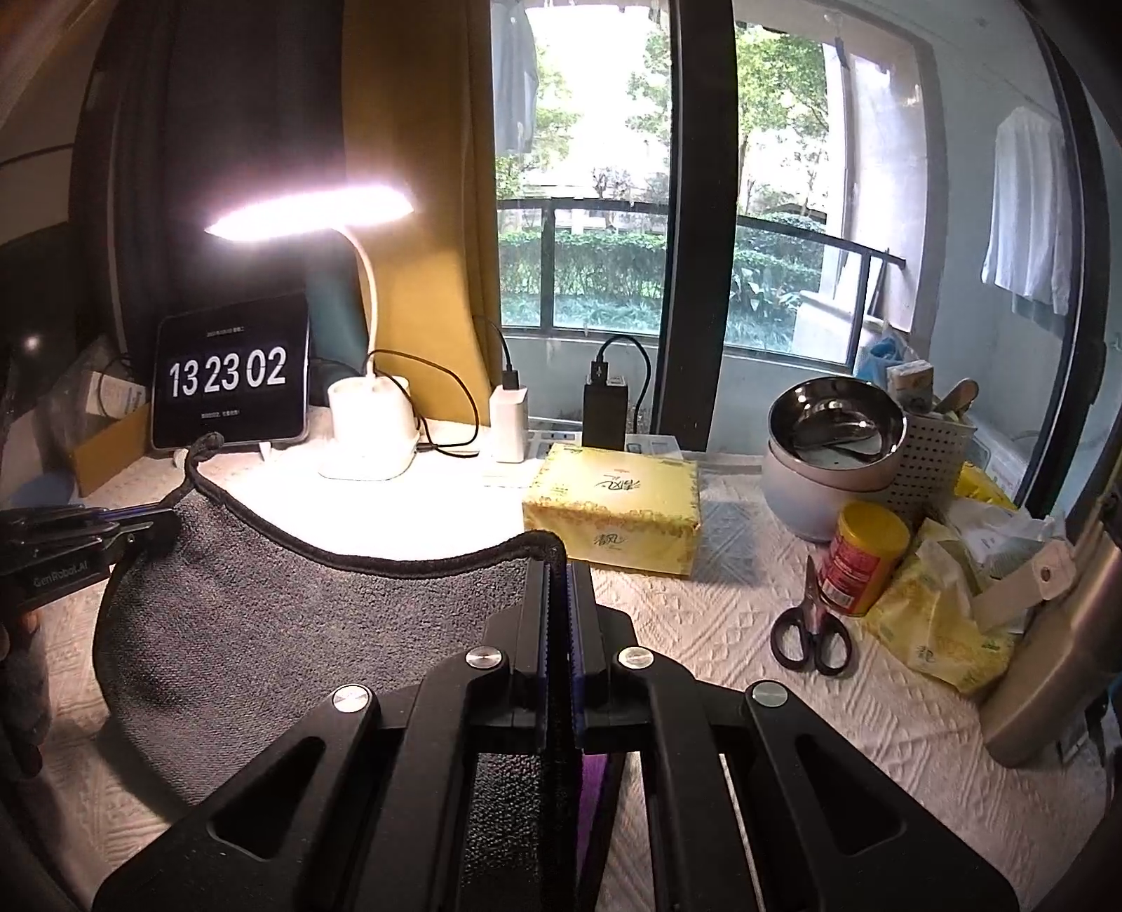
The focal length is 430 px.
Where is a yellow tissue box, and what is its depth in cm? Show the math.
Pixel: (617, 508)
Endpoints: (525, 494), (699, 521)
Apparent size = √((699 − 525)² + (521 − 494)²) = 176 px
True size ≈ 11.7 cm
Depth = focal length × true size / apparent size = 430 × 11.7 / 176 = 28.6 cm
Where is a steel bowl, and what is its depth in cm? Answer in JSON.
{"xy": [839, 432], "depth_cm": 30.0}
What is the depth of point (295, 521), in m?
0.326
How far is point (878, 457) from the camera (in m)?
0.265
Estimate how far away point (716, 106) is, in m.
0.337
